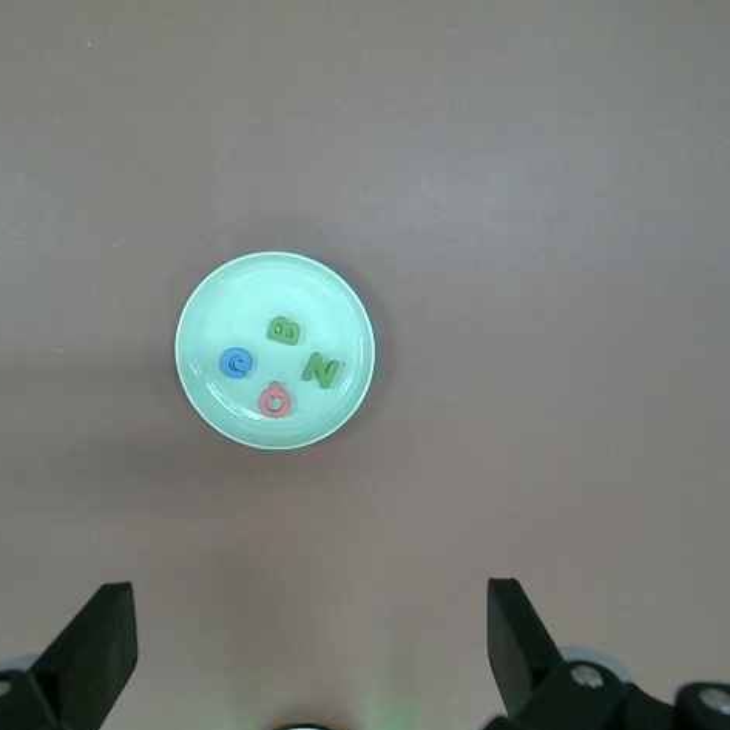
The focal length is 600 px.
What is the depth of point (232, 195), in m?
0.592
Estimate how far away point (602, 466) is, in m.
0.637
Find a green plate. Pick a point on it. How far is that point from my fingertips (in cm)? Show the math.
Where the fingertips would meet: pixel (311, 590), depth ≈ 16.4 cm
Green plate: pixel (273, 338), depth ≈ 61.4 cm
Forward = object depth − fingertip depth = 61.4 − 16.4 = 45.0 cm
Right of the fingertips ≈ -6.8 cm
Down from the fingertips ≈ -9.5 cm
Straight-line distance = √(forward² + right² + down²) = √(45.0² + (-6.8)² + (-9.5)²) = 46.5 cm
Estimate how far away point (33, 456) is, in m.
0.641
